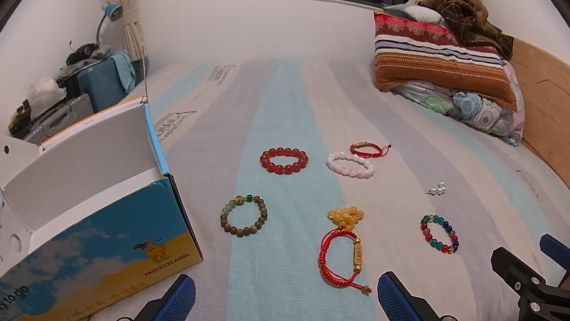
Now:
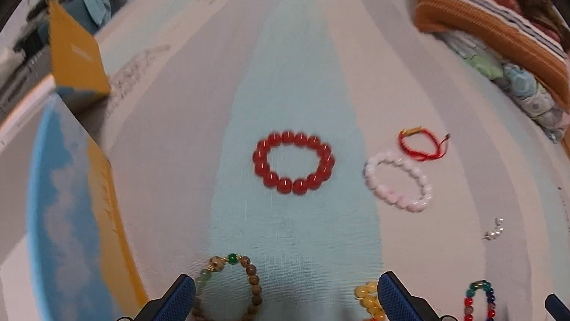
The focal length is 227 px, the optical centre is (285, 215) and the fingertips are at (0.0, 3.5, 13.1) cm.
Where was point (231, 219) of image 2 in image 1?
[248, 183]
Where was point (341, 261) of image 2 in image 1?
[316, 200]
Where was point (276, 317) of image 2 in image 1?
[277, 227]
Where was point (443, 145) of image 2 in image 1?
[384, 150]
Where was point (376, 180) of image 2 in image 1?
[333, 164]
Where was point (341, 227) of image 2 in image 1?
[314, 186]
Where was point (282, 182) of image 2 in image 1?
[277, 169]
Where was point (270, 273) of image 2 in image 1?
[272, 206]
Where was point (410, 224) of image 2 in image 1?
[361, 185]
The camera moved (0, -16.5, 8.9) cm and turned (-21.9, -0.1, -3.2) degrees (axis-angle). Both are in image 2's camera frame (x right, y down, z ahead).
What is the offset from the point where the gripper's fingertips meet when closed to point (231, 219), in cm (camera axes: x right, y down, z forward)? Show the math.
In image 1: (248, 183)
Lens distortion: small
Without the rotation = (248, 183) rotated by (21.9, 0.1, 3.2) degrees = (248, 82)
Disparity in y = 82 - 219 = -137 px
Pixels from centre = 82 - 215 = -133 px
Depth = (focal length * move down - pixels from centre * move ahead) / disparity = (227 * (-16.5) - (-133) * 8.9) / (-137) = (-3745.5 - (-1183.7)) / (-137) = -2561.8 / (-137) = 18.7 cm
Right of the camera = (x - centre x) * depth / focal length = (231 - 285) * 18.7 / 227 = -4.4 cm
Down from the camera = (y - centre y) * depth / focal length = (219 - 215) * 18.7 / 227 = 0.3 cm
From the fingertips = (right, down, depth) - fingertips = (-4.4, 0.3, 18.7) - (0.0, 3.5, 13.1) = (-4.4, -3.2, 5.6) cm
Would the fingertips close on that exact spot? no
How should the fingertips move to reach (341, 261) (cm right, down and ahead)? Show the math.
In image 1: (316, 200)
Lens distortion: small
Without the rotation = (316, 200) rotated by (21.9, 0.1, 3.2) degrees = (323, 108)
Disparity in y = 108 - 261 = -153 px
Pixels from centre = 108 - 215 = -107 px
Depth = (focal length * move down - pixels from centre * move ahead) / disparity = (227 * (-16.5) - (-107) * 8.9) / (-153) = (-3745.5 - (-952.3)) / (-153) = -2793.2 / (-153) = 18.3 cm
Right of the camera ≈ 4.7 cm
Down from the camera ≈ 3.8 cm
From the fingertips = (right, down, depth) - fingertips = (4.7, 3.8, 18.3) - (0.0, 3.5, 13.1) = (4.7, 0.3, 5.2) cm
Would the fingertips close on that exact spot? no
